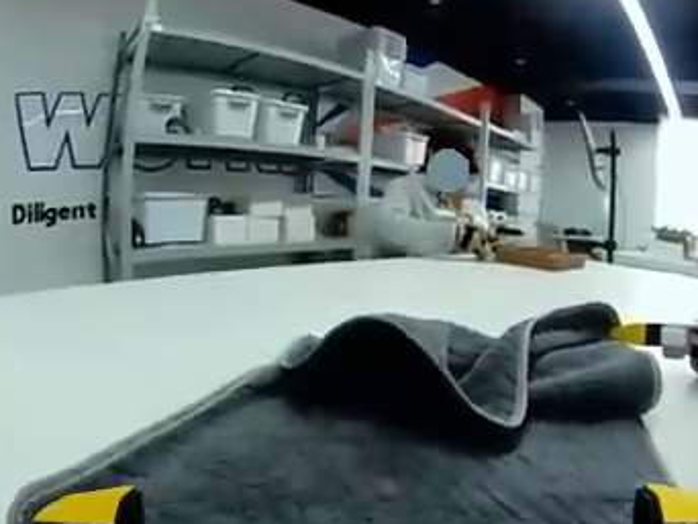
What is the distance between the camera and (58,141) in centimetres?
199.8

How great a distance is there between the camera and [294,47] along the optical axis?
3028 millimetres

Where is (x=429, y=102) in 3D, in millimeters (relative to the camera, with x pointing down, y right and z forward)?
(-1273, 616, 3240)

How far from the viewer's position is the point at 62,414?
0.273m

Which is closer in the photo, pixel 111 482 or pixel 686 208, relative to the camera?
pixel 111 482

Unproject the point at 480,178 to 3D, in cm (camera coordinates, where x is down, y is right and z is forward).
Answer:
(-78.3, 118.9, 379.4)

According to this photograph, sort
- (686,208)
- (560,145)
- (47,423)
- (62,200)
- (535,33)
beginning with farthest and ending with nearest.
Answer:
(560,145) → (686,208) → (535,33) → (62,200) → (47,423)

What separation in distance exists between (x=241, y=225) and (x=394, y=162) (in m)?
1.294

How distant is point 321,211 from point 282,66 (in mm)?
1158

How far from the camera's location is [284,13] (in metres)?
2.927

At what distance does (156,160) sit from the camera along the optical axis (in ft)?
8.000

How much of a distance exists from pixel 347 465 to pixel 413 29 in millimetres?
4128

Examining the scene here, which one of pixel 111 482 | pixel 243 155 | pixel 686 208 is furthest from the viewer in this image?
pixel 686 208

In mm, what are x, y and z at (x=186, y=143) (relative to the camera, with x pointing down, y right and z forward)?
(-585, -791, 1956)

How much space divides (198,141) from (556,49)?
3787mm

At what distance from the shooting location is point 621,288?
1.040m

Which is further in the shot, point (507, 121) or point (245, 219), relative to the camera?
point (507, 121)

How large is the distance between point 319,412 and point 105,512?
218 millimetres

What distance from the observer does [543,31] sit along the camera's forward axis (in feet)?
11.318

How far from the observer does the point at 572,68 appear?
164.64 inches

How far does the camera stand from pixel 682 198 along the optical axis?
496.5 centimetres

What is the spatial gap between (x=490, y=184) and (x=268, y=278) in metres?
3.619
